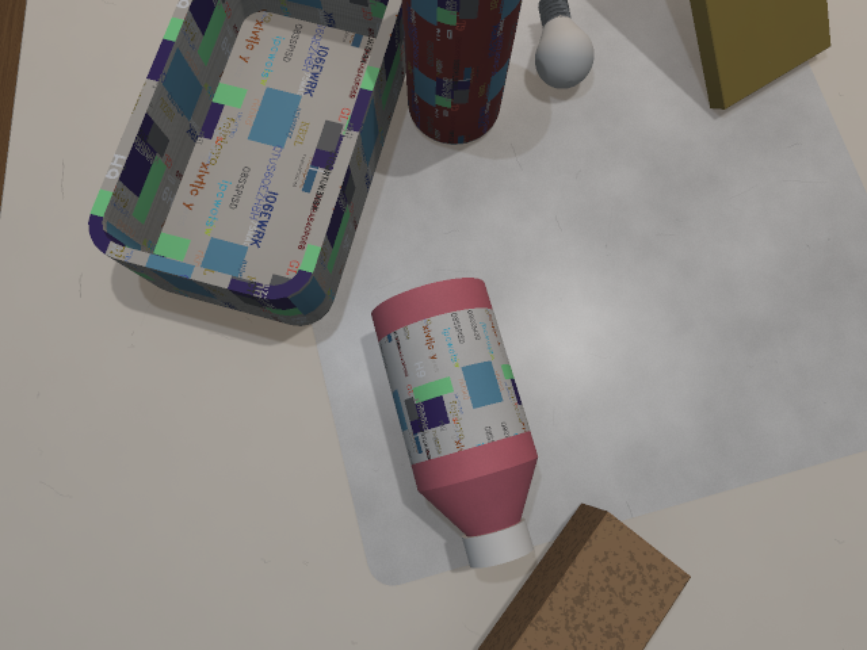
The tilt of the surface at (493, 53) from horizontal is 90 degrees.
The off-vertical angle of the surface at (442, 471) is 56 degrees.
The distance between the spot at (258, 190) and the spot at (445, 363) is 154 mm.
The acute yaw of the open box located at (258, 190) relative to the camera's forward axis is 14 degrees.
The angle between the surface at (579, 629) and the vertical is 90 degrees.
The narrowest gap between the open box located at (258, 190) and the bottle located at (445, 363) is 27 mm.
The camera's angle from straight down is 12 degrees.
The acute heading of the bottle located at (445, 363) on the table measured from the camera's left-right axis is 74 degrees.
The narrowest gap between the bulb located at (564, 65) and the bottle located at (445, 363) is 129 mm.
